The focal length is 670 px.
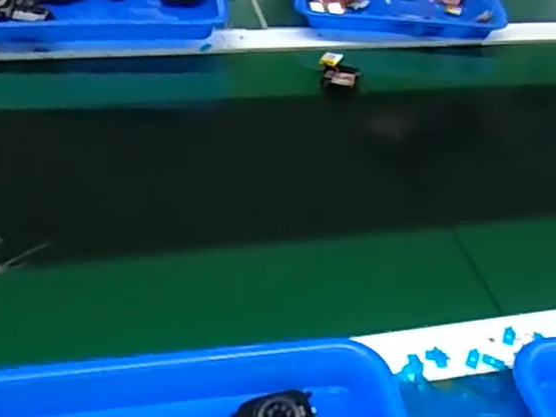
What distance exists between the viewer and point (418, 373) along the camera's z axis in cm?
43.2

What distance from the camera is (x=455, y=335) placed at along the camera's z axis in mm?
457

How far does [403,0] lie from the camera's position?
2.751ft

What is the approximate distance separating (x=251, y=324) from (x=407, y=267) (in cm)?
13.9

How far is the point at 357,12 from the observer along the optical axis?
79.9cm

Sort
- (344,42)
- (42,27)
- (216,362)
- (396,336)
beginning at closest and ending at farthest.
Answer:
(216,362)
(396,336)
(42,27)
(344,42)

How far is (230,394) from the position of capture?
0.394 m

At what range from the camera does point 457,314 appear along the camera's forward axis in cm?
54.2

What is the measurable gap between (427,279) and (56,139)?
482 millimetres

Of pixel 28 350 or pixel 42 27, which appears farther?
pixel 42 27

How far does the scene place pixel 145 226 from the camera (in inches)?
37.92

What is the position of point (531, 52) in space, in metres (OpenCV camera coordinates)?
(0.308, -0.189, 0.806)

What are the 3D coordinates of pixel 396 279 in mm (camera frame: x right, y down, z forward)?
(99, 59, 561)

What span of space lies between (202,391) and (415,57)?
21.05 inches

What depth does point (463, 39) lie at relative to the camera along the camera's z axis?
76.4cm

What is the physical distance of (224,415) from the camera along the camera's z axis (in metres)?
0.389

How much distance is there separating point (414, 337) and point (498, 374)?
2.33 inches

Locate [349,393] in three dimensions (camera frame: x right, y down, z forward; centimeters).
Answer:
(4.2, 11.0, 39.8)

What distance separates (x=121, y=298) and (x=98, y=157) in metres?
0.371

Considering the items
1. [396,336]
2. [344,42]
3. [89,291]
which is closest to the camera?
[396,336]

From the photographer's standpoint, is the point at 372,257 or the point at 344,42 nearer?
the point at 372,257

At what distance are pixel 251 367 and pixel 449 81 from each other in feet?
1.763

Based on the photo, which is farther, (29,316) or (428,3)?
(428,3)
